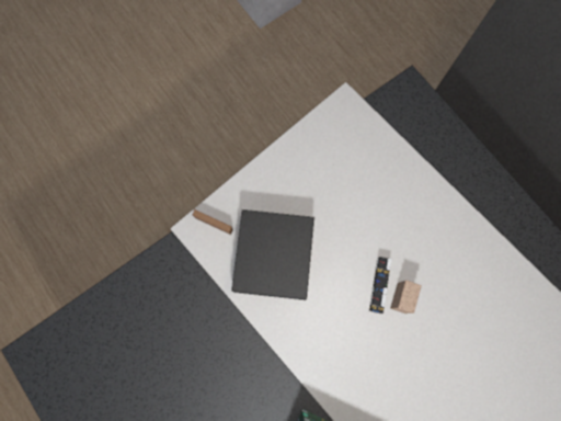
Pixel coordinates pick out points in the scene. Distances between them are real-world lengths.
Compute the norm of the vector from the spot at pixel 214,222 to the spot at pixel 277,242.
10.9cm.
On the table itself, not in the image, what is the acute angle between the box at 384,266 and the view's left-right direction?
78°.
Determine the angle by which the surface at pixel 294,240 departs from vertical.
90°.
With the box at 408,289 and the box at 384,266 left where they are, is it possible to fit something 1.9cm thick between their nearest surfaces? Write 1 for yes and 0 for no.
0
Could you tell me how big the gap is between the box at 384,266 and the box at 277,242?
10.0cm.
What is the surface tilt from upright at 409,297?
89°.
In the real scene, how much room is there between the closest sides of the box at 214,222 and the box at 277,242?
1.4cm.
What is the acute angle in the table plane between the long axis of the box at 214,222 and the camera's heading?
65°.
